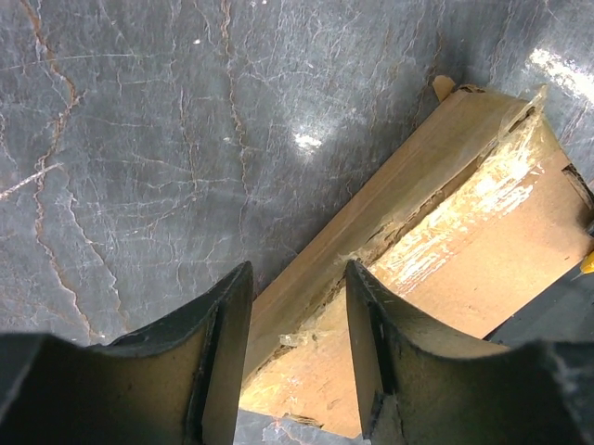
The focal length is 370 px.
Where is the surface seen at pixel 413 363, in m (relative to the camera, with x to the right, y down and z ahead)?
(0.018, 0.023, 0.059)

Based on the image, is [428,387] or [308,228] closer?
[428,387]

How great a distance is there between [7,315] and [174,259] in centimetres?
8.8

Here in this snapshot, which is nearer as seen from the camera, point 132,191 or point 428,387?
point 428,387

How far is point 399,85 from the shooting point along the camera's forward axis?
162mm

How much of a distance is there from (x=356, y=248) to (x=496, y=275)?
0.234 ft

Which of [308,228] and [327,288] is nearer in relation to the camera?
[327,288]

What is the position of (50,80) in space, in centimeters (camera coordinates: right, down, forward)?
(-9.3, -5.3, 13.3)

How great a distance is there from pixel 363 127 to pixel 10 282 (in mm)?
183

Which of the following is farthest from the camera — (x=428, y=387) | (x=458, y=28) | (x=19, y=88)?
(x=458, y=28)

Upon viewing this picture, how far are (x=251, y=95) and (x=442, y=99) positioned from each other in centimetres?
8.9

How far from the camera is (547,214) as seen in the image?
0.153 metres

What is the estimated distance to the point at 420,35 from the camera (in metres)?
0.153

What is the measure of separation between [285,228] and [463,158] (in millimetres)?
92

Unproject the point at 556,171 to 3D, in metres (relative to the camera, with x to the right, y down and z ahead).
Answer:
(0.099, -0.020, 0.140)

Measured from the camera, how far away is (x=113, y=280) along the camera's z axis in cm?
18.4

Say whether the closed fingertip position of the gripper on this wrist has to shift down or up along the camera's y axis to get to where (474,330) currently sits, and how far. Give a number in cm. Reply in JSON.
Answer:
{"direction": "down", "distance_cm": 3.7}

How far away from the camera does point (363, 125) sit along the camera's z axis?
0.553ft

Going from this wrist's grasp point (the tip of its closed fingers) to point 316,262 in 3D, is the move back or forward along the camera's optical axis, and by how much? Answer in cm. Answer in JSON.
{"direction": "forward", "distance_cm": 2.4}

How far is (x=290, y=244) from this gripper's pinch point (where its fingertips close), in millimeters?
47

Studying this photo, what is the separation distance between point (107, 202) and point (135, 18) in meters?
0.077

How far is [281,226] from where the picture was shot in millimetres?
188

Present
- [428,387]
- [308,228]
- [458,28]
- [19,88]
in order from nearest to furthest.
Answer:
[428,387] → [19,88] → [458,28] → [308,228]

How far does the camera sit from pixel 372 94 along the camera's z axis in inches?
6.37

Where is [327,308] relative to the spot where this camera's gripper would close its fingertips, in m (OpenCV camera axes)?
(0.012, 0.017, 0.006)

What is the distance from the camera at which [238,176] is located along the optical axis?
0.554ft

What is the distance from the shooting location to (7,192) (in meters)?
0.151
